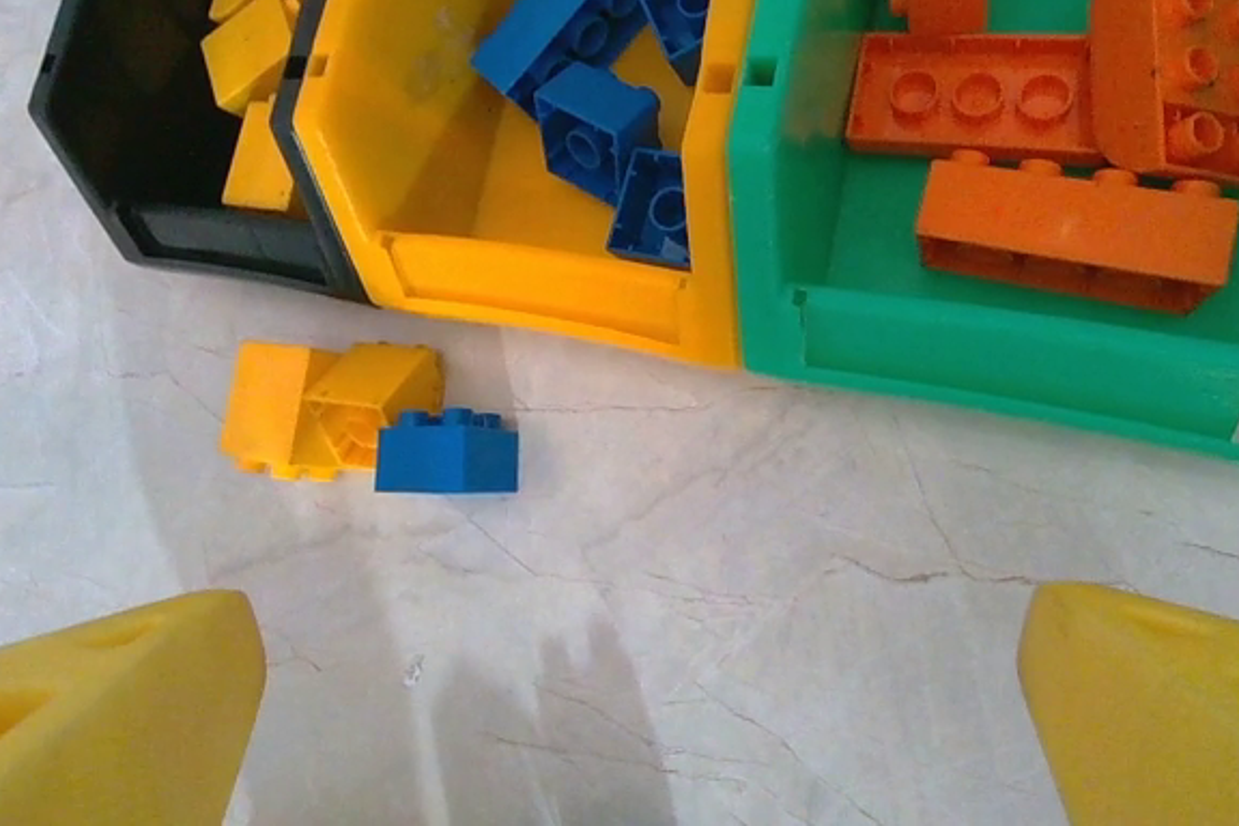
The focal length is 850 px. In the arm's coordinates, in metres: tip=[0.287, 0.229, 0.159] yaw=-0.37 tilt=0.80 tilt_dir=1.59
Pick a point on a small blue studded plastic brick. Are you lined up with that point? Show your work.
Small blue studded plastic brick: at (650, 214)
Where the gripper would land if lowered straight down: (839, 576)
Offset right in the image ≈ -0.041 m
Offset up in the image ≈ 0.100 m
Image right, in the arm's axes = (cos(yaw), sin(yaw)) = (cos(-0.37), sin(-0.37)) = (0.932, -0.362)
Image up, in the arm's axes = (-sin(yaw), cos(yaw)) = (0.362, 0.932)
Move = offset right * image right + offset up * image up = -0.041 * (0.932, -0.362) + 0.100 * (0.362, 0.932) = (-0.002, 0.108) m
New position = tip + move = (0.287, 0.229) + (-0.002, 0.108) = (0.285, 0.337) m
Length of the move = sqrt((-0.002)^2 + 0.108^2) = 0.108 m
Lined up (within 0.02 m)? 0.108 >= 0.02, so no
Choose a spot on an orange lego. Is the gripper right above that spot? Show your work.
Orange lego: at (1100, 235)
Where the gripper would land if lowered straight down: (839, 576)
Offset right in the image ≈ 0.068 m
Offset up in the image ≈ 0.074 m
Image right, in the arm's axes = (cos(yaw), sin(yaw)) = (cos(-0.37), sin(-0.37)) = (0.932, -0.362)
Image up, in the arm's axes = (-sin(yaw), cos(yaw)) = (0.362, 0.932)
Move = offset right * image right + offset up * image up = 0.068 * (0.932, -0.362) + 0.074 * (0.362, 0.932) = (0.090, 0.044) m
New position = tip + move = (0.287, 0.229) + (0.090, 0.044) = (0.377, 0.273) m
Length of the move = sqrt(0.090^2 + 0.044^2) = 0.100 m
Lined up (within 0.02 m)? 0.100 >= 0.02, so no
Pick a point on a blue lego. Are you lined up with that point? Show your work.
Blue lego: at (579, 13)
Where the gripper would land if lowered straight down: (839, 576)
Offset right in the image ≈ -0.061 m
Offset up in the image ≈ 0.167 m
Image right, in the arm's axes = (cos(yaw), sin(yaw)) = (cos(-0.37), sin(-0.37)) = (0.932, -0.362)
Image up, in the arm's axes = (-sin(yaw), cos(yaw)) = (0.362, 0.932)
Move = offset right * image right + offset up * image up = -0.061 * (0.932, -0.362) + 0.167 * (0.362, 0.932) = (0.004, 0.178) m
New position = tip + move = (0.287, 0.229) + (0.004, 0.178) = (0.291, 0.407) m
Length of the move = sqrt(0.004^2 + 0.178^2) = 0.178 m
Lined up (within 0.02 m)? 0.178 >= 0.02, so no
